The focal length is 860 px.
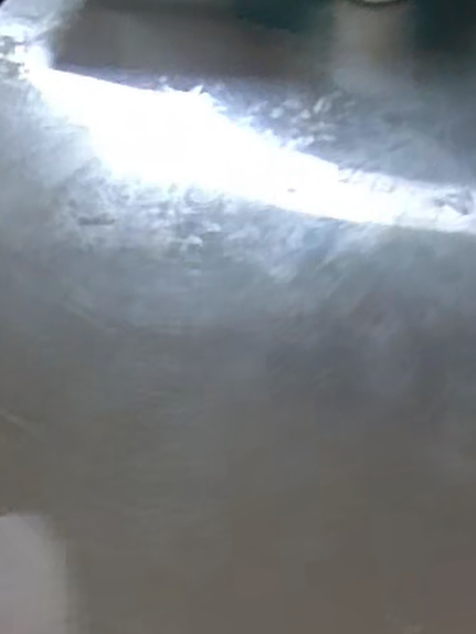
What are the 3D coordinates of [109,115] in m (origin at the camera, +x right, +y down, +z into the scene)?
(-0.179, -0.280, 1.171)

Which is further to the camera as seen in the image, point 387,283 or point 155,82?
point 155,82

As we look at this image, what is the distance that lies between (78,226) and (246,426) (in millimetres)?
217

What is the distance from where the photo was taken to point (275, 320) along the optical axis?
0.589 meters

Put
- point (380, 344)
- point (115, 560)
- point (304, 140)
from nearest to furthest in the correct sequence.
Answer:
point (115, 560)
point (380, 344)
point (304, 140)

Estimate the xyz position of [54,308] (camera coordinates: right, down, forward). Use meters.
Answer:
(-0.130, -0.006, 0.610)

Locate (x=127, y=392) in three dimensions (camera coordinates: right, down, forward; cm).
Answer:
(-7.2, 4.9, 56.8)

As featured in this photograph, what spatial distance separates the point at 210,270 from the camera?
0.622m

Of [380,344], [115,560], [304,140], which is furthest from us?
[304,140]

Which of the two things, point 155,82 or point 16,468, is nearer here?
point 16,468

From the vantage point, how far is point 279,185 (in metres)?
1.289

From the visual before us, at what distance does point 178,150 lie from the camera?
1243 mm

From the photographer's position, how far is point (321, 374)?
55.8cm

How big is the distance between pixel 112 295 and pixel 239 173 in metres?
0.703

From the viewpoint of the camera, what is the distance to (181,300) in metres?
0.603

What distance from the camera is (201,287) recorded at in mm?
611

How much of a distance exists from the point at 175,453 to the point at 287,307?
0.424 feet

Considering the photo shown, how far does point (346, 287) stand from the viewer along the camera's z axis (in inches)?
23.47

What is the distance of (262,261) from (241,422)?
13.4 centimetres

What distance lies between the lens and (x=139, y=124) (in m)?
1.206

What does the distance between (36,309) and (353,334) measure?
22.4 centimetres

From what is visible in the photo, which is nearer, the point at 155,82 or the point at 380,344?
the point at 380,344

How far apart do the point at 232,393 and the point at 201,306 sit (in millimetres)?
74
